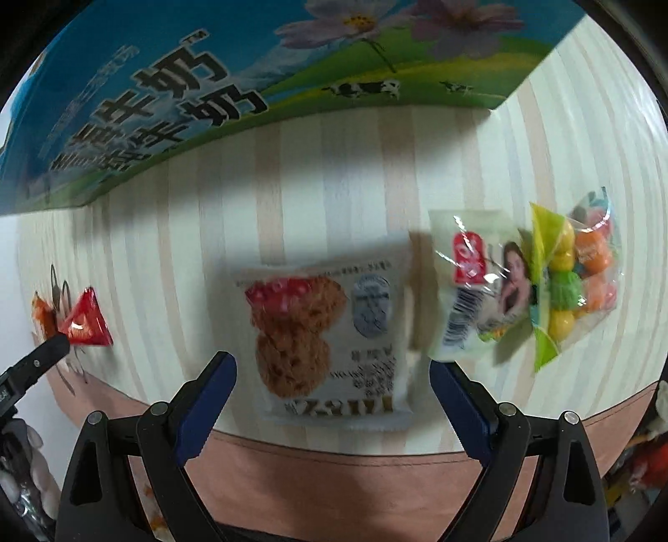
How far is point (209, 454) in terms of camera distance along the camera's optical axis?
153 millimetres

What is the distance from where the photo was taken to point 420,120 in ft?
0.297

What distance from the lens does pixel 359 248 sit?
4.16 inches

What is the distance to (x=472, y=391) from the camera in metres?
0.073

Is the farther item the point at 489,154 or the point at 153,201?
the point at 153,201

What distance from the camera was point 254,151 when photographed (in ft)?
0.344

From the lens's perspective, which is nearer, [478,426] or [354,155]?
[478,426]

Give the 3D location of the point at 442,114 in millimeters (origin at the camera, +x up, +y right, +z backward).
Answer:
(73, 47, -88)

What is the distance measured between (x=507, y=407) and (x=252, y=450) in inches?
6.13

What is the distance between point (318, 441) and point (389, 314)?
8.8cm

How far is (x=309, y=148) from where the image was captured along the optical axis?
0.331ft

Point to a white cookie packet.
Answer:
(330, 341)

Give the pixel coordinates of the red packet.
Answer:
(85, 321)

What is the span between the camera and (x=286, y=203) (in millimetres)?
107

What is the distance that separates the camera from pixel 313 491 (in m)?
0.141

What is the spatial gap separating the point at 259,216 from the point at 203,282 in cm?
4.6

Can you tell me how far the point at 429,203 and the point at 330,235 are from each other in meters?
0.043

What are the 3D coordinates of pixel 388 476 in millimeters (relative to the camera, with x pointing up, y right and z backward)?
(-125, 34, -127)

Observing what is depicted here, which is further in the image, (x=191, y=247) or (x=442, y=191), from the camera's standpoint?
(x=191, y=247)
